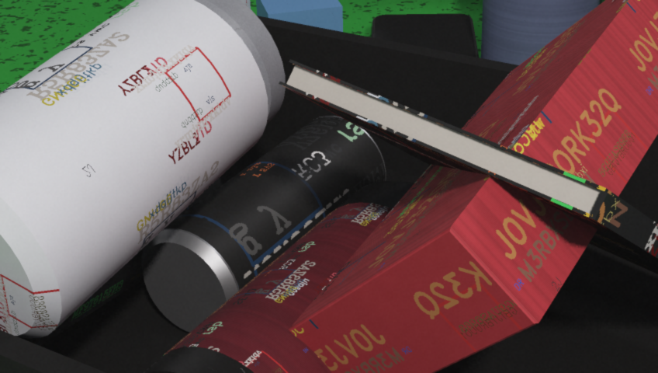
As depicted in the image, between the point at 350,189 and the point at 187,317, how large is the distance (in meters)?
0.10

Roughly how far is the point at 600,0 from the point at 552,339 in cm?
28.7

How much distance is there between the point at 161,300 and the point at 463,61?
198 mm

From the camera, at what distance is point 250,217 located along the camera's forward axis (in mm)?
480

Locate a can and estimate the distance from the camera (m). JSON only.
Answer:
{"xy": [256, 217], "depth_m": 0.482}

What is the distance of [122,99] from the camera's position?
1.325 feet

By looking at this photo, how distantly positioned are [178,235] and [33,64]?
14.27 inches

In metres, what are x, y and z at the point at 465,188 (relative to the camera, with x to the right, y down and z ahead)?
(0.042, 0.001, 0.346)

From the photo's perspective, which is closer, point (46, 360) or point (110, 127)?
point (46, 360)

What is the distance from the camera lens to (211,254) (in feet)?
1.51

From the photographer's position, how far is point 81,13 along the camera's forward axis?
868mm

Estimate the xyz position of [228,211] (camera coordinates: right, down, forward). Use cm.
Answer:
(-4.3, 1.1, 47.9)

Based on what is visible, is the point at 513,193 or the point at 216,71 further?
the point at 216,71

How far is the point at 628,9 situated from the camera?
0.41 m

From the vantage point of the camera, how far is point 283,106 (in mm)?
640

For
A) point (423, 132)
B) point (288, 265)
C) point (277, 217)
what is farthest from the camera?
point (277, 217)

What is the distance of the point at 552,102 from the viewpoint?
36.1cm

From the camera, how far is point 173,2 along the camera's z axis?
1.464ft
